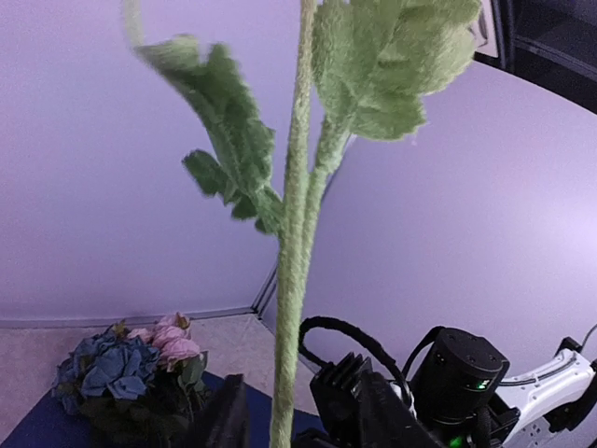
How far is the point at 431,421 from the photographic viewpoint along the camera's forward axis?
20.3 centimetres

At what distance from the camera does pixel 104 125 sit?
0.438 meters

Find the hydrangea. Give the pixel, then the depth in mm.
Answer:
(103,369), 378 mm

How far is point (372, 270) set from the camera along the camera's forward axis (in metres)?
0.832

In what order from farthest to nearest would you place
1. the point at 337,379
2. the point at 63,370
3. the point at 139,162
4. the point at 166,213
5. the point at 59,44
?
the point at 166,213 > the point at 139,162 > the point at 63,370 > the point at 59,44 > the point at 337,379

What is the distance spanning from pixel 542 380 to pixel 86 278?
723mm

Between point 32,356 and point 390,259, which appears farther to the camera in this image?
point 390,259

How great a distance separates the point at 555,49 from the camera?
173.4 cm

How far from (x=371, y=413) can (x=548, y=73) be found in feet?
10.117

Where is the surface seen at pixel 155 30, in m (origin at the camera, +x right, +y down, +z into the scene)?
(-0.222, -0.300, 0.414)

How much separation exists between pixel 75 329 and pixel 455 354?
2.077 ft

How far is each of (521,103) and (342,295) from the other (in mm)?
684

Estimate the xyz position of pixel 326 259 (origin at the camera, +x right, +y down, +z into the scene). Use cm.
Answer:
(7.7, 9.6, 91.8)

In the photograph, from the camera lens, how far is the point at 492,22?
201.0 cm

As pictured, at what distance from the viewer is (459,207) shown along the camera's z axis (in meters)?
0.717

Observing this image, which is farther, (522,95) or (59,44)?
(522,95)

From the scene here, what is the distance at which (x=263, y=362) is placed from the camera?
2.450 feet

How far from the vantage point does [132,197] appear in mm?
540

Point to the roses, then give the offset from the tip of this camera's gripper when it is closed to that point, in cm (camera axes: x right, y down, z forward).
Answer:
(173, 341), offset (-21.8, 14.9, 42.0)
